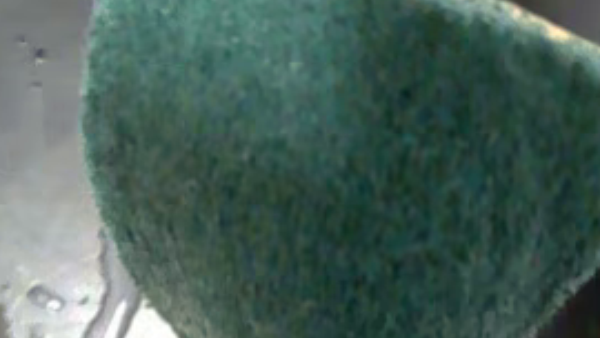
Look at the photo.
[request] Find the real distance, not the image one, between the spot at x=505, y=85 and the spot at x=94, y=247. I need it in cm. Return JSON.
[reply] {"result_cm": 12.8}
[request] is the spot at x=94, y=247 more distant from the lens than the spot at x=234, y=90
Return JSON.
[reply] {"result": true}
[request] How far into the scene is the spot at x=563, y=156, counting from the camera (cm)? Return JSON.
[reply] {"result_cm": 7.7}
